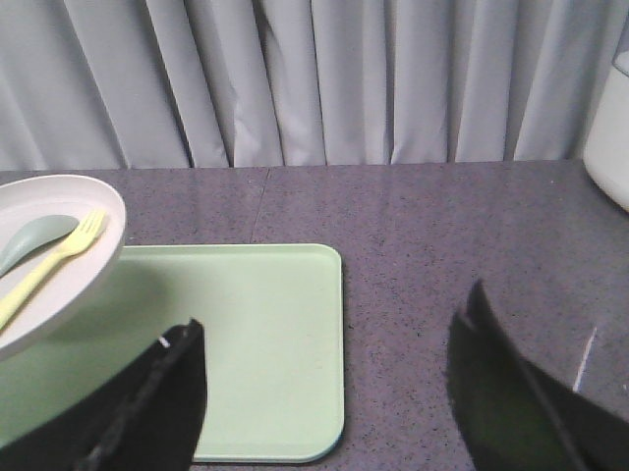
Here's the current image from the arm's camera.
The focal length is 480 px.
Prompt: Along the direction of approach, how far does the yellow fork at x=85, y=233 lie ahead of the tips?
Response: About 12 inches, forward only.

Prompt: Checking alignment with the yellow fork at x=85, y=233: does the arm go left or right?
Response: Left, no doubt.

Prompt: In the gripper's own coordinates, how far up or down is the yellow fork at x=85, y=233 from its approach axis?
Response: It's 4 inches down in the gripper's frame.

